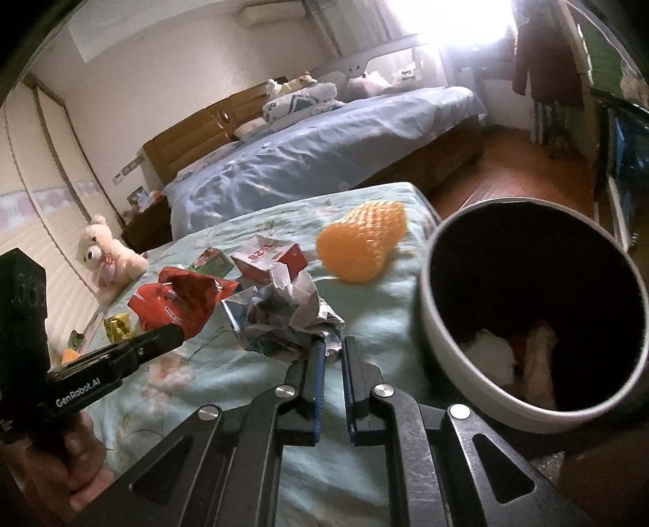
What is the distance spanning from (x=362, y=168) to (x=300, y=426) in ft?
2.735

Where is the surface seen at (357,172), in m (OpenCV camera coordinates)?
(0.092, -0.351, 0.772)

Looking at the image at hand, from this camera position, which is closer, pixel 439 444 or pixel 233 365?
pixel 439 444

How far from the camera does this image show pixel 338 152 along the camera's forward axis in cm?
70.2

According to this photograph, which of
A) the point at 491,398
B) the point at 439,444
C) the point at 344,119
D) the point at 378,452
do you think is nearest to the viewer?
the point at 439,444

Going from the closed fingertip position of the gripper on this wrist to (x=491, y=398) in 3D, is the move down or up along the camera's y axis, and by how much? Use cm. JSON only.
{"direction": "down", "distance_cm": 2.2}

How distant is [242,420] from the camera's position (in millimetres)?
66

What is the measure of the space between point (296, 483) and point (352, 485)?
37 millimetres

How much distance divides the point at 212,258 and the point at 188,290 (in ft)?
0.532

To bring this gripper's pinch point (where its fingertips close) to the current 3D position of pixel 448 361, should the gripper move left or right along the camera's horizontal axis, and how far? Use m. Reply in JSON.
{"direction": "right", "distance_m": 0.065}

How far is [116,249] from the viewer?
0.452m

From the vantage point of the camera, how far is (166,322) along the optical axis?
14.9cm

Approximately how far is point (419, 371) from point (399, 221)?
0.424 ft

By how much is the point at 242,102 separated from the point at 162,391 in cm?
290.0

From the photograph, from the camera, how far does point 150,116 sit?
64.07 inches

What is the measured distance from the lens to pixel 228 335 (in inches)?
9.39

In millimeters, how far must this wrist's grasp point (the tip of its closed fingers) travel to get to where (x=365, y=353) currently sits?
54

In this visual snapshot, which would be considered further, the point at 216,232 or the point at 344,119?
the point at 344,119

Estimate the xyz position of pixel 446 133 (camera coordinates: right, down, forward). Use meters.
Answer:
(0.598, -0.745, 1.020)

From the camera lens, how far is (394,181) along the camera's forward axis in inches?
36.27

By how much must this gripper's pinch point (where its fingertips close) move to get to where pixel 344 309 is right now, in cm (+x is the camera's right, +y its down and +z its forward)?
(1.1, -1.1, 8.1)

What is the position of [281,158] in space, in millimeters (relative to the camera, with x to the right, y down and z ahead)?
(-137, -344, 647)

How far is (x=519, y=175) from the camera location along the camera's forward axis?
109.9cm

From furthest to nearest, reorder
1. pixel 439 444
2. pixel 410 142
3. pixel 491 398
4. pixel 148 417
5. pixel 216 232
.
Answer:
1. pixel 410 142
2. pixel 216 232
3. pixel 148 417
4. pixel 491 398
5. pixel 439 444

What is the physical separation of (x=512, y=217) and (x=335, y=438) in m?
0.241

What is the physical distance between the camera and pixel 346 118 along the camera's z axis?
2.491ft

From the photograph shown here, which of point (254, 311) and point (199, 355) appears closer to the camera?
point (254, 311)
